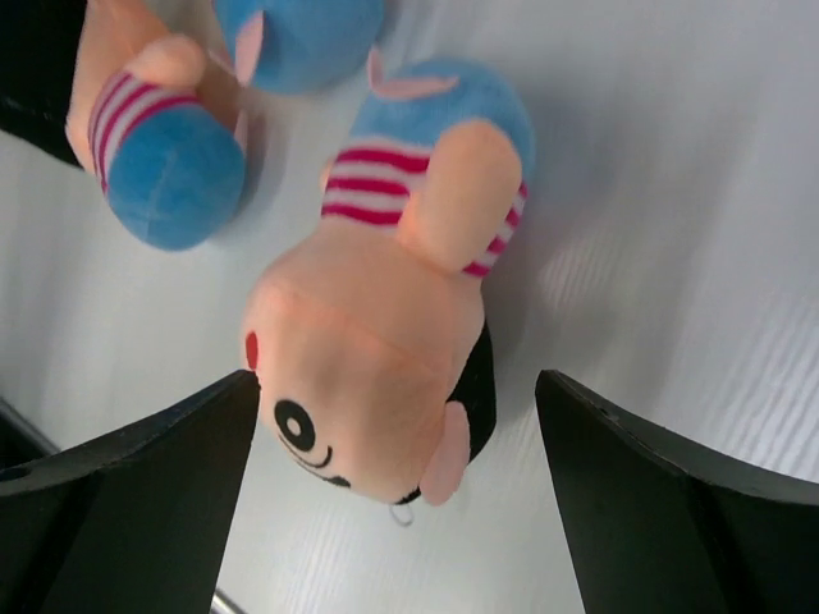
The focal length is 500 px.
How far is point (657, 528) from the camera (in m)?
0.079
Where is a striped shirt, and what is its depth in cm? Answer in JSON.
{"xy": [374, 175], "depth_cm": 16.9}
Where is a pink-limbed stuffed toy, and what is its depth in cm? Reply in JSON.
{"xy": [365, 319], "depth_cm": 15.4}
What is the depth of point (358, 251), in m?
0.159
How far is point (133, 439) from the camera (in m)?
0.090
